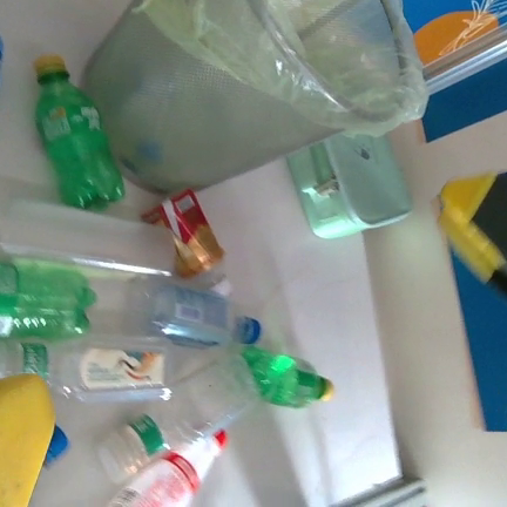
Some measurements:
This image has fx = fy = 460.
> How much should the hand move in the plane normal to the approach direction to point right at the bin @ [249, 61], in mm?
Move the gripper 21 millimetres to the left and 33 millimetres up.
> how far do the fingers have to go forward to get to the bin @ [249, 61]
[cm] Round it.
29 centimetres.
